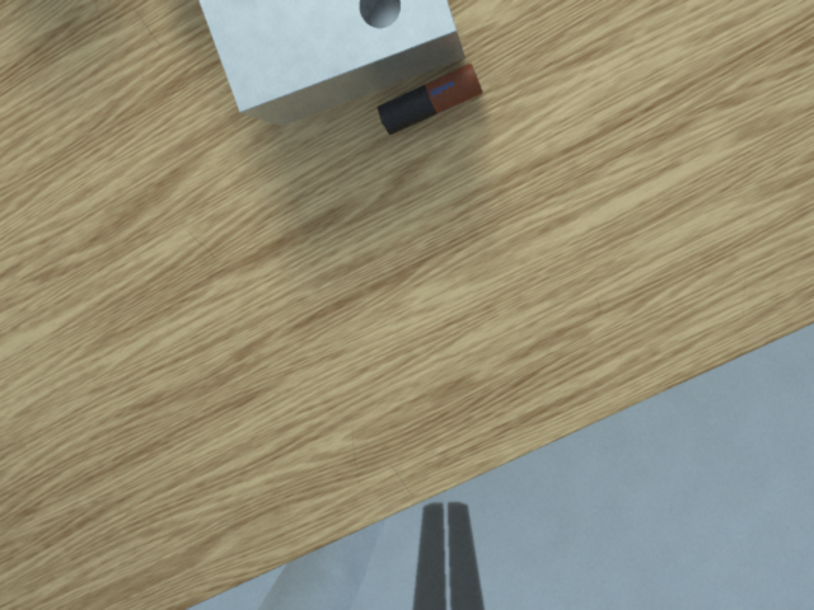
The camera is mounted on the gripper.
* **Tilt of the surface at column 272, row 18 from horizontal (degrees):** 0
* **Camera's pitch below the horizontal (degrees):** 76
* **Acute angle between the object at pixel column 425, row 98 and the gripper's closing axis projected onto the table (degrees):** 21
